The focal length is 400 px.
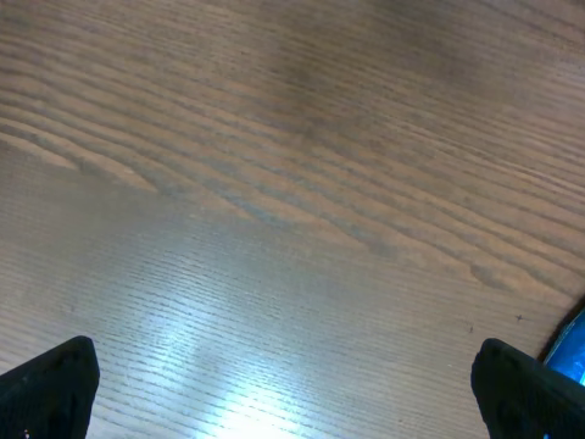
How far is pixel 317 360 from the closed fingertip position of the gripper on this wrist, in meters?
0.221

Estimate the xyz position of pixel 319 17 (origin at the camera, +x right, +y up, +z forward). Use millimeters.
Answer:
(20, 146, 287)

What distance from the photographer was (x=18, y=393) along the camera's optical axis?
0.230ft

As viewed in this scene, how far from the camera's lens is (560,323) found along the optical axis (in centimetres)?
30.8

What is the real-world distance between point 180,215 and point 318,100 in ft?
0.433

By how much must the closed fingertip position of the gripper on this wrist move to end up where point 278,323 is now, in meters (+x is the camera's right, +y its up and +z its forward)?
(-0.008, -0.045, 0.204)

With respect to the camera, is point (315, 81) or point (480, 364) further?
point (315, 81)

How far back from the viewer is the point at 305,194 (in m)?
0.294

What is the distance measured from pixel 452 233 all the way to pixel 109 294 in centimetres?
26.3

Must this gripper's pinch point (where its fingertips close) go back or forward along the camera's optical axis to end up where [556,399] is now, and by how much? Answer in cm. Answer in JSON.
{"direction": "back", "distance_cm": 2.6}

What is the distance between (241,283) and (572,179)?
26.2cm

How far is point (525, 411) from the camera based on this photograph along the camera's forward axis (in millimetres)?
78

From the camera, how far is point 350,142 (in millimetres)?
293

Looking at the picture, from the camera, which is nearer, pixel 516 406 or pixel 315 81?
pixel 516 406

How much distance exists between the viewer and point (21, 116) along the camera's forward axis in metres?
0.283

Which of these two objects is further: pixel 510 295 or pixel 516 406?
pixel 510 295

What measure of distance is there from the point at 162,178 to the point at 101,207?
50 mm

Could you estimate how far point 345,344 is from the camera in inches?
11.90

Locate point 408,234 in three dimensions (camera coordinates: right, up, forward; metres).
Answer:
(0.087, -0.011, 0.299)

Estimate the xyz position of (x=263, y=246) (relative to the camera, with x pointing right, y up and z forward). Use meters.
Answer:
(-0.022, -0.020, 0.295)

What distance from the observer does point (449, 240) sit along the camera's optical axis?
30.1 centimetres

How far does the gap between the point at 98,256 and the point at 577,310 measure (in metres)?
0.368

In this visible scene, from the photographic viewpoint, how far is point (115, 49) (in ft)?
0.928

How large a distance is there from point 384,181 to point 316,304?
105 millimetres

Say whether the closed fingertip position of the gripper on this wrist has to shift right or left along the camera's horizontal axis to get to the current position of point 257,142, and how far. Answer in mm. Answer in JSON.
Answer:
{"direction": "left", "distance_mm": 23}
